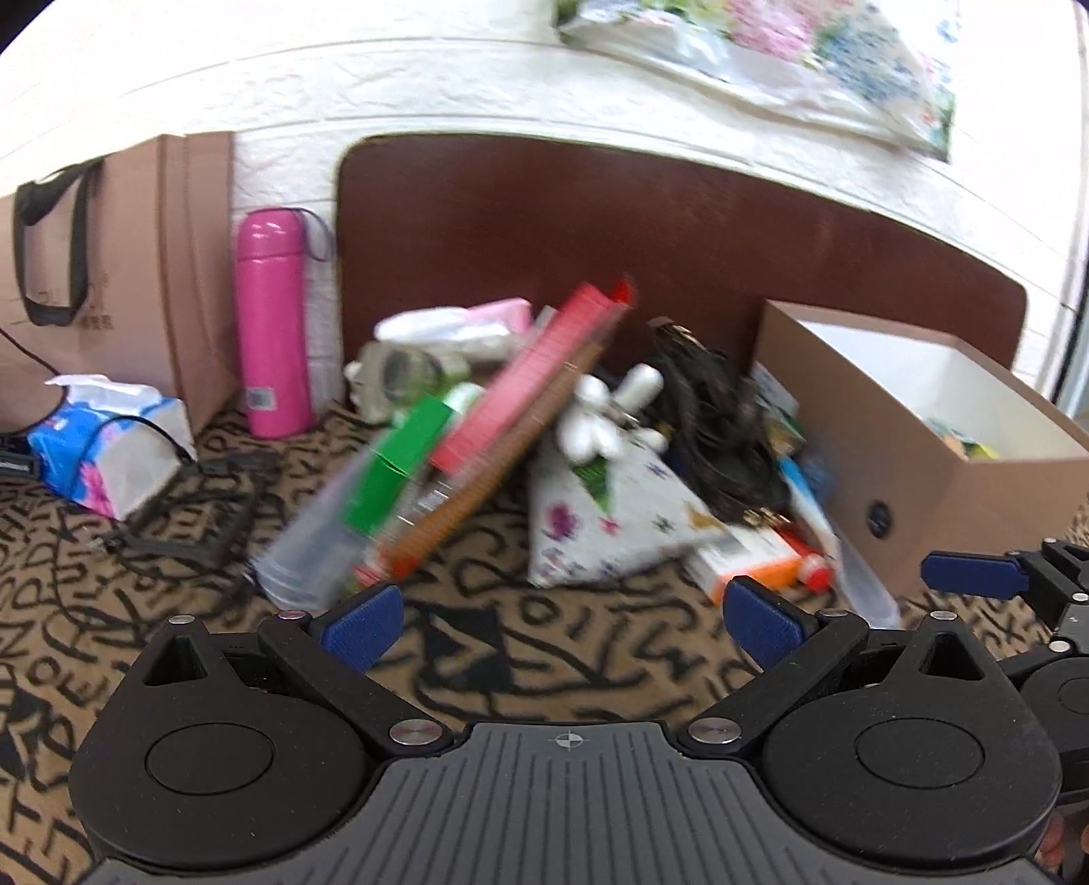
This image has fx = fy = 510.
**Question:** Figure out the length of the green box.
a. 46 millimeters
b. 85 millimeters
**Answer:** b

